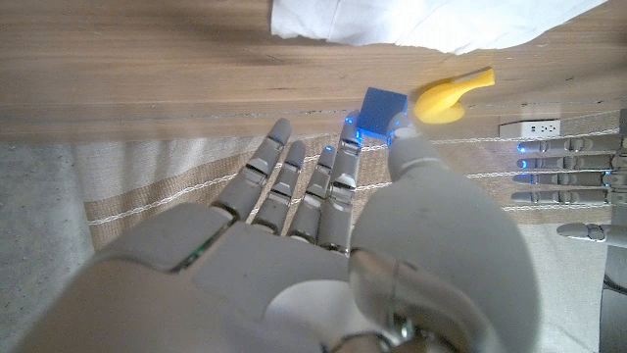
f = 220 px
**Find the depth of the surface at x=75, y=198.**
59.7cm

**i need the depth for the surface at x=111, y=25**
13.1cm

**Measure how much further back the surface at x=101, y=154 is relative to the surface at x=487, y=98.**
22.5cm

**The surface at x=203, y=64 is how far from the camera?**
18.4cm

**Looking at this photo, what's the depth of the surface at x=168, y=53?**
16.4cm

